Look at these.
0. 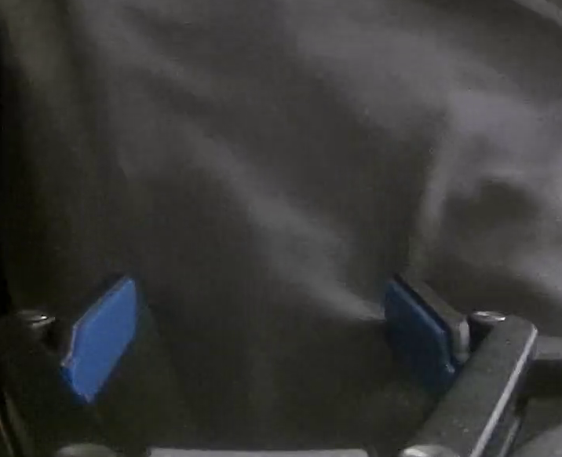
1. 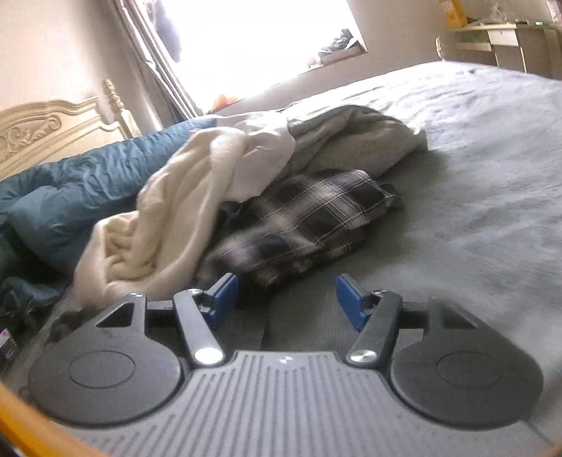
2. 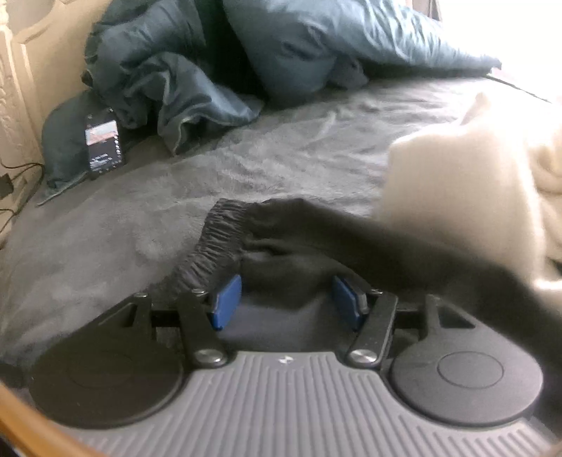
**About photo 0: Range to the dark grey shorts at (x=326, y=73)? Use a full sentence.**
Along the camera's viewing axis, the dark grey shorts at (x=326, y=73) are 7.6 inches out.

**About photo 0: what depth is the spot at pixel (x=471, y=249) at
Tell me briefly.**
The spot at pixel (x=471, y=249) sits 6.1 inches from the camera.

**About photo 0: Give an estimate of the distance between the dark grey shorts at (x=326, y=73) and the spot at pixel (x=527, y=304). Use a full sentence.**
Between the dark grey shorts at (x=326, y=73) and the spot at pixel (x=527, y=304), the distance is 4.0 inches.

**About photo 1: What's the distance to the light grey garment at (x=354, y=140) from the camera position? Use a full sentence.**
The camera sees the light grey garment at (x=354, y=140) at a depth of 13.1 inches.

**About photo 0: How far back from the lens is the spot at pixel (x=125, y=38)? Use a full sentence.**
The image puts the spot at pixel (x=125, y=38) at a depth of 8.2 inches.

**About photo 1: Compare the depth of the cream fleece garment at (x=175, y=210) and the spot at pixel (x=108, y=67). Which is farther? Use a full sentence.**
For the cream fleece garment at (x=175, y=210) versus the spot at pixel (x=108, y=67), the deeper object is the spot at pixel (x=108, y=67).

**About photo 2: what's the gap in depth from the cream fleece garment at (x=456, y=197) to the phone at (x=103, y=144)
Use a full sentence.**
Compared with the cream fleece garment at (x=456, y=197), the phone at (x=103, y=144) is farther from the lens by 10.1 inches.

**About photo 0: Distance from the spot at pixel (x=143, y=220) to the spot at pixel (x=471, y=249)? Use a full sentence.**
Taking depth into account, the spot at pixel (x=471, y=249) and the spot at pixel (x=143, y=220) are 3.7 inches apart.

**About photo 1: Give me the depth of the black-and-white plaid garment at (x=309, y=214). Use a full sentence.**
The distance from the camera to the black-and-white plaid garment at (x=309, y=214) comes out to 10.2 inches.

